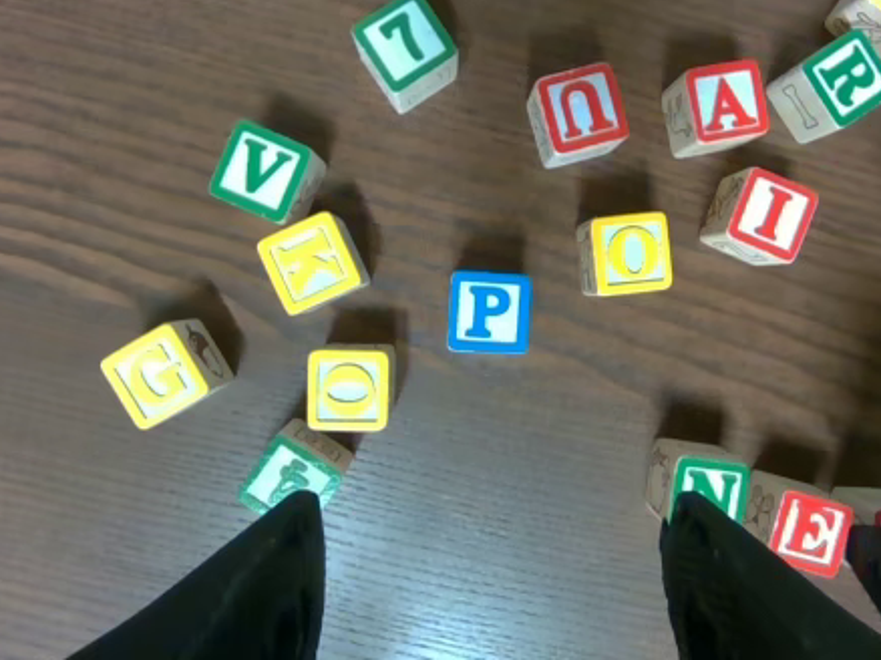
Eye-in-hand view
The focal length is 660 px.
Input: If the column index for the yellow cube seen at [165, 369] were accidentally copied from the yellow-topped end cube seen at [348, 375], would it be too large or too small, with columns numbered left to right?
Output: Too large.
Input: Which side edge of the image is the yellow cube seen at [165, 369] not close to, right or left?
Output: Right.
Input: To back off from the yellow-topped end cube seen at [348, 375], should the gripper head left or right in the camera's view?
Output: Right.
